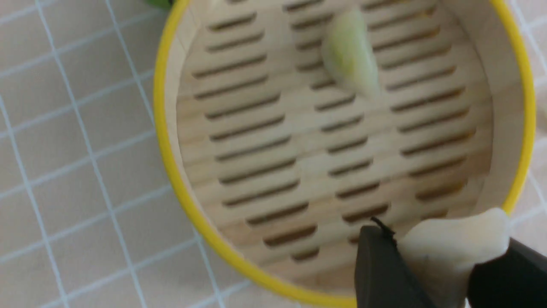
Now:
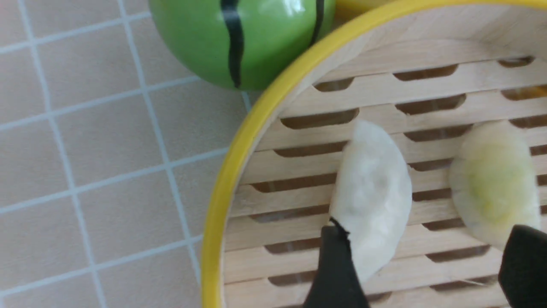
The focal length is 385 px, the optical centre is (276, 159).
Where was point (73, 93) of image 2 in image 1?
[76, 46]
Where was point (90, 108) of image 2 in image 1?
[88, 54]
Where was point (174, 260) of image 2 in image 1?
[153, 146]
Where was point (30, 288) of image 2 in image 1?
[62, 172]
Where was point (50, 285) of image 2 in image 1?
[74, 169]
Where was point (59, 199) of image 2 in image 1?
[74, 114]
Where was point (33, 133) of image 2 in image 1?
[53, 74]
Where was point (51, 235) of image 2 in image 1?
[71, 138]
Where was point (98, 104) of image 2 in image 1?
[93, 51]
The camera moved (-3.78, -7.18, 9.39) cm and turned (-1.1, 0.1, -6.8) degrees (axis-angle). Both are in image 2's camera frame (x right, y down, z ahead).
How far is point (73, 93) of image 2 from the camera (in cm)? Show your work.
In image 1: (76, 46)
Lens distortion: small
Without the rotation = (76, 46) rotated by (1.1, -0.1, 6.8) degrees = (89, 15)
Shift in y = 15 - 93 = -78 px
Pixels from centre = 15 - 159 = -144 px
Depth = (focal length * move down - pixels from centre * move ahead) / shift = (385 * (-7.18) - (-144) * 9.39) / (-78) = (-2764.3 - (-1352.16)) / (-78) = -1412.14 / (-78) = 18.1 cm
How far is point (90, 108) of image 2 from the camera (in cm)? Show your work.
In image 1: (88, 54)
Lens distortion: small
Without the rotation = (88, 54) rotated by (1.1, -0.1, 6.8) degrees = (100, 24)
Shift in y = 24 - 108 = -84 px
Pixels from centre = 24 - 159 = -135 px
Depth = (focal length * move down - pixels from centre * move ahead) / shift = (385 * (-7.18) - (-135) * 9.39) / (-84) = (-2764.3 - (-1267.65)) / (-84) = -1496.65 / (-84) = 17.8 cm
